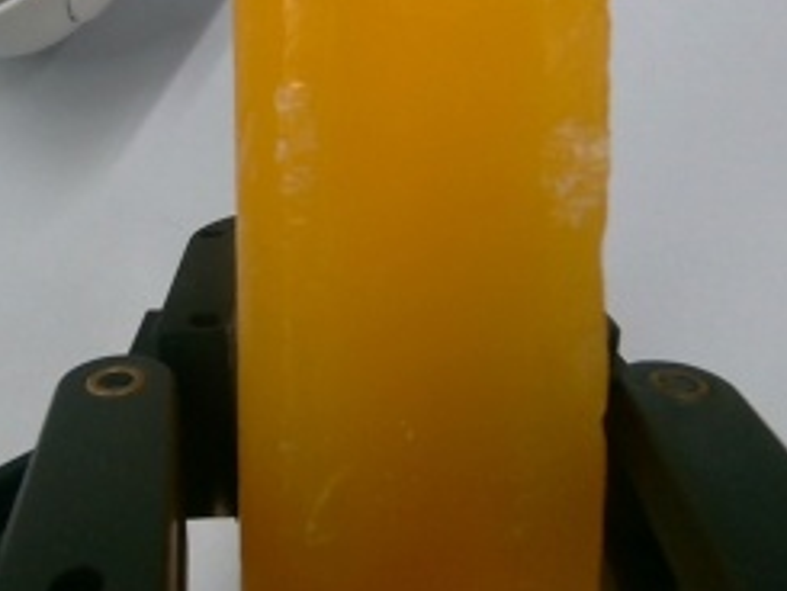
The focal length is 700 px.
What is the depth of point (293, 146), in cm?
6.8
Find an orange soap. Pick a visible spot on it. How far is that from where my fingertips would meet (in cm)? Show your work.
Where the fingertips would meet: at (342, 262), depth ≈ 10.8 cm
Orange soap: at (422, 14), depth ≈ 6.7 cm
Ahead = object depth - fingertip depth = 6.7 - 10.8 = -4.1 cm
Right of the fingertips ≈ 0.6 cm
Down from the fingertips ≈ -2.2 cm
Straight-line distance = √(ahead² + right² + down²) = √((-4.1)² + 0.6² + (-2.2)²) = 4.7 cm
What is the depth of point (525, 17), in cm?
6.7
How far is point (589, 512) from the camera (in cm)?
7.1
